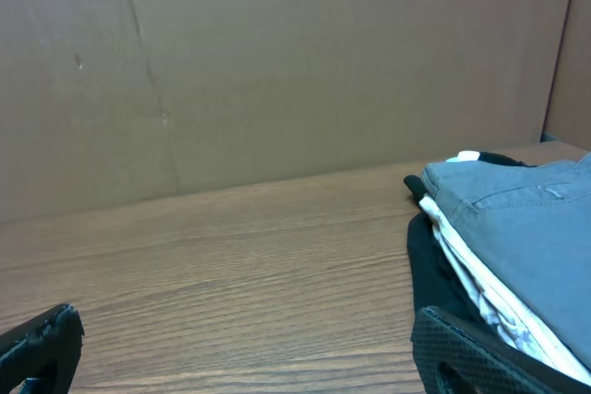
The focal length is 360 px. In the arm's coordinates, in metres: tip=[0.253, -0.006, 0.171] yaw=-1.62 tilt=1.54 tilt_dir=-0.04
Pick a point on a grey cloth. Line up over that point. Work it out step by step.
Grey cloth: pixel (520, 211)
Going straight down, the gripper lands: below the image
Error right in the image ≈ 0.229 m
Error up in the image ≈ 0.210 m
Image right, in the arm's axes = (cos(yaw), sin(yaw)) = (cos(-1.62), sin(-1.62)) = (-0.049, -0.999)
Image up, in the arm's axes = (-sin(yaw), cos(yaw)) = (0.999, -0.049)
Move = error right · image right + error up · image up = 0.229 · (-0.049, -0.999) + 0.210 · (0.999, -0.049) = (0.199, -0.239) m
Goal = tip + move = (0.253, -0.006) + (0.199, -0.239) = (0.452, -0.245) m
Distance to move = √(0.199² + (-0.239)²) = 0.311 m
Lined up already (within 0.02 m)? 0.311 ≥ 0.02, so no
